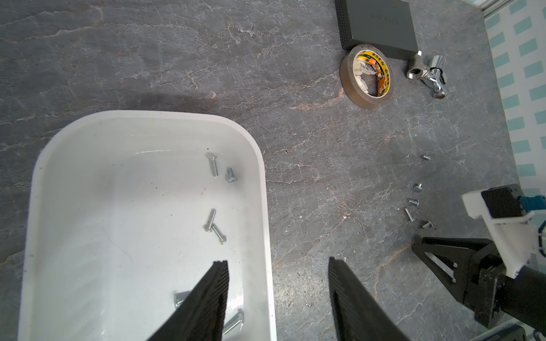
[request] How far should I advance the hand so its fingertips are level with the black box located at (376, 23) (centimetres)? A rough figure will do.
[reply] 33cm
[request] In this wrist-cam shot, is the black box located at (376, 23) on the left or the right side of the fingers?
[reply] right
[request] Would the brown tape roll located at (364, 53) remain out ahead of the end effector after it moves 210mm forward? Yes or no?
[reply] yes
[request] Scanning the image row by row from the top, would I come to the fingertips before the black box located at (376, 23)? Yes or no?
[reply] no
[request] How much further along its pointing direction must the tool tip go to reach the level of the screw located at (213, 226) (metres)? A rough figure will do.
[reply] 0.10m
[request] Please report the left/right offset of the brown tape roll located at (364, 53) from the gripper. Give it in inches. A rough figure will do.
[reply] 6in to the right
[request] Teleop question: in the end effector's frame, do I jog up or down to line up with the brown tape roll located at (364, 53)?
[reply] up
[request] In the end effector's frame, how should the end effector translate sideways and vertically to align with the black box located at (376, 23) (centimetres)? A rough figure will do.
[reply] 17cm to the right; 15cm up
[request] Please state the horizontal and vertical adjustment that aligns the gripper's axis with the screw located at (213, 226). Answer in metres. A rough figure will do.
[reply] 0.07m to the left; 0.07m down
